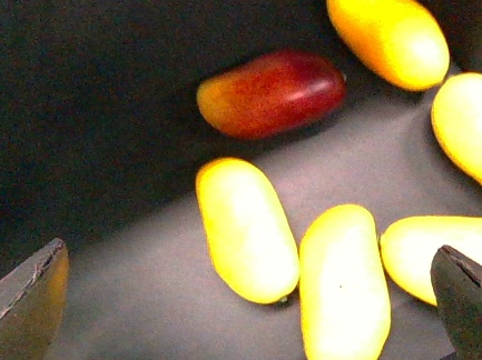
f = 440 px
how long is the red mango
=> 11.9 centimetres
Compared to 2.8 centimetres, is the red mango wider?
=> yes
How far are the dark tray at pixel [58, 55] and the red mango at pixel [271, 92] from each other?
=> 23.0 centimetres
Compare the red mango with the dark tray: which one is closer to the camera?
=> the red mango
